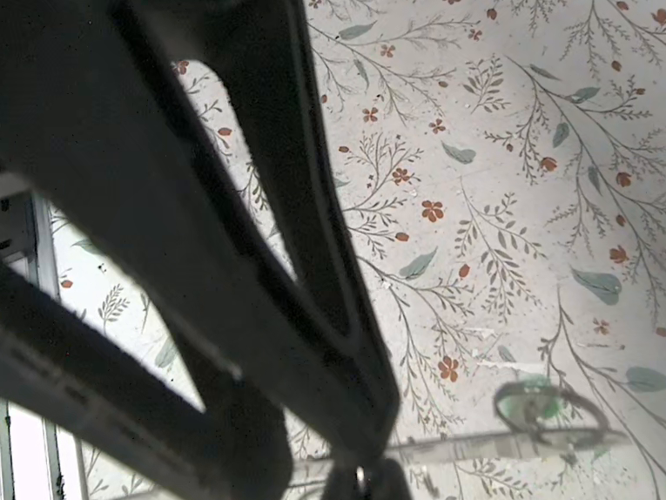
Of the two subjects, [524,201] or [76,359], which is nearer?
[76,359]

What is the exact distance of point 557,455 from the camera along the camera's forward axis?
0.360m

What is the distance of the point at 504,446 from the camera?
14.40 inches

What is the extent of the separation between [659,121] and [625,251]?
0.349 ft

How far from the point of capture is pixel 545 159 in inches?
16.74

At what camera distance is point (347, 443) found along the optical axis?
0.087 metres

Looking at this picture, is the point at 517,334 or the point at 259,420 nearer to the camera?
the point at 259,420

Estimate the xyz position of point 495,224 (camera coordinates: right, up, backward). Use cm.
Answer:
(11.7, 1.9, -41.4)

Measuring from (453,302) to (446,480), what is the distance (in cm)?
10.0

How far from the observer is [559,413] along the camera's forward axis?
14.46 inches

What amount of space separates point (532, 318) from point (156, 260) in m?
0.358

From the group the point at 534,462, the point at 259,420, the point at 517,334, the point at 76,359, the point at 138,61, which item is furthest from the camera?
the point at 517,334

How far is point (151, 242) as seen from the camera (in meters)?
0.065

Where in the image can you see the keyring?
[467, 445]

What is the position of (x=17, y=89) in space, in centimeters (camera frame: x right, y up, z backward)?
(-2.9, 1.4, -5.5)

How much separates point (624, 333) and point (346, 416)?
1.140 feet

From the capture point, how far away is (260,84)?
9.7 centimetres

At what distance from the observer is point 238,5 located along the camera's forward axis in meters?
0.091
